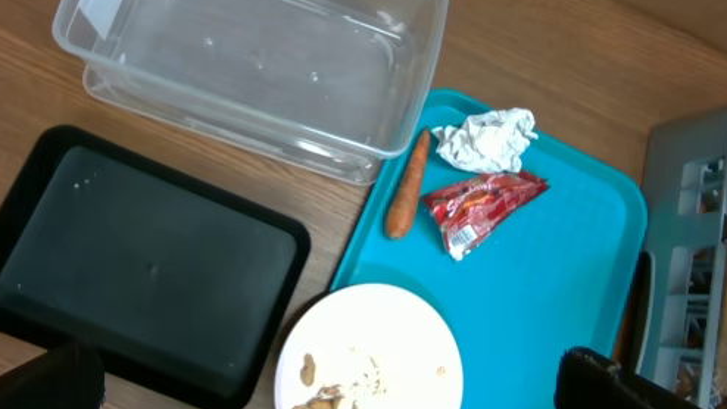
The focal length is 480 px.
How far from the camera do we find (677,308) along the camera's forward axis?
497mm

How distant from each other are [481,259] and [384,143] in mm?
163

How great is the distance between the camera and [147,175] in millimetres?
461

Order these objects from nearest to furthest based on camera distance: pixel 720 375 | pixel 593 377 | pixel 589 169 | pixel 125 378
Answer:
1. pixel 593 377
2. pixel 125 378
3. pixel 720 375
4. pixel 589 169

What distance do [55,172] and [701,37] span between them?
2.561 feet

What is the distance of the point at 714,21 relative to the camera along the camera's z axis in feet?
1.997

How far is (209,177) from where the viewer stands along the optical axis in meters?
0.476

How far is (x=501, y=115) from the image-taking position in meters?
0.518

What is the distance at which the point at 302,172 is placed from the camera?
0.498 meters

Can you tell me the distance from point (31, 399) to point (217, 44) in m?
0.480

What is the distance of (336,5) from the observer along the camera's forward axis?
1.679 feet

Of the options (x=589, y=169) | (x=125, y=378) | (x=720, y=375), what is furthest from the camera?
(x=589, y=169)

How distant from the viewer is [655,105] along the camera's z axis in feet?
2.007

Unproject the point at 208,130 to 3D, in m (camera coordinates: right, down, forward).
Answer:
(-0.159, -0.076, 0.479)

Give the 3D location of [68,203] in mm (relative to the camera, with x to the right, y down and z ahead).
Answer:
(-285, -1, 441)

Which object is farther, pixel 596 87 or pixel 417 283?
pixel 596 87

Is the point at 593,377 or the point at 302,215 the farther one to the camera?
the point at 302,215

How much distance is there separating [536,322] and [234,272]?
32.4cm

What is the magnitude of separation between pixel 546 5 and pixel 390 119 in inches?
10.57

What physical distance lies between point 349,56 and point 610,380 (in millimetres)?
486

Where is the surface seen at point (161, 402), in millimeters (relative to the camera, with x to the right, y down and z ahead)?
(-188, 184, 432)

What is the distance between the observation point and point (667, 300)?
509 mm

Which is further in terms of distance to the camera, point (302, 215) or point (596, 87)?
point (596, 87)
